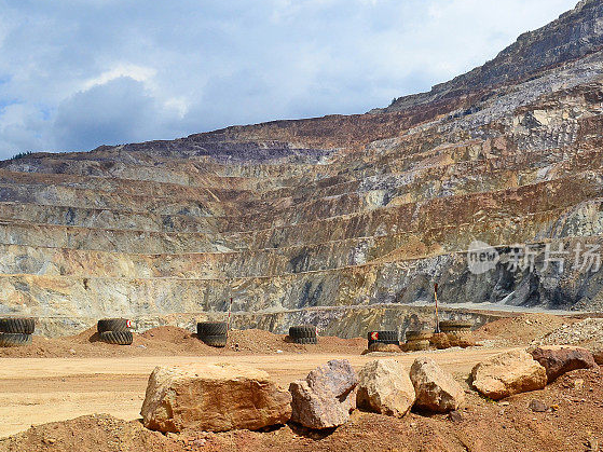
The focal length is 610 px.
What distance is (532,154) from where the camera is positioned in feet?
199

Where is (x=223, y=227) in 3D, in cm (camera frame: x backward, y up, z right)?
(-7556, -16, -962)

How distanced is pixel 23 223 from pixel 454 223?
142ft

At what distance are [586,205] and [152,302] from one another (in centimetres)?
3644

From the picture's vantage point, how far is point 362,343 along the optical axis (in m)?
32.5

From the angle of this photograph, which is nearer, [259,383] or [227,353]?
[259,383]

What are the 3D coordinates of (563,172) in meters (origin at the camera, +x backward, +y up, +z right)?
(-53.22, 4.50, 22.12)

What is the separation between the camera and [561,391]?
31.3 feet

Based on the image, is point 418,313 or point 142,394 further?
point 418,313

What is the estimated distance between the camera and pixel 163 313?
182ft

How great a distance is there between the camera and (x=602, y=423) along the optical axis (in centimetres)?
851

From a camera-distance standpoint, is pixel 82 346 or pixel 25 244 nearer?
pixel 82 346

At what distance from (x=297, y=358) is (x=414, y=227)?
109ft

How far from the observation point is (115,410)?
11.8m

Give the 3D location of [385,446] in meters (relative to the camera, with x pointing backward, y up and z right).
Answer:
(-7.78, -2.82, 1.08)

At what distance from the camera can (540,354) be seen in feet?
34.5

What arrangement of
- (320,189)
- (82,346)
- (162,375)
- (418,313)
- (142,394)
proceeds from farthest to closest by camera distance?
(320,189) > (418,313) > (82,346) > (142,394) > (162,375)

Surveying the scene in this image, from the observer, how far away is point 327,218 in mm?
65807

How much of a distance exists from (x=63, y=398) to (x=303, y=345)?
16.8m

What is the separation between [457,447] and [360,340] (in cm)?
2547

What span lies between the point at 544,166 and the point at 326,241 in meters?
21.0

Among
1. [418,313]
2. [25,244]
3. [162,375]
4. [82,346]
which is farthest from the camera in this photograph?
[25,244]

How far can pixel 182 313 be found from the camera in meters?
54.5
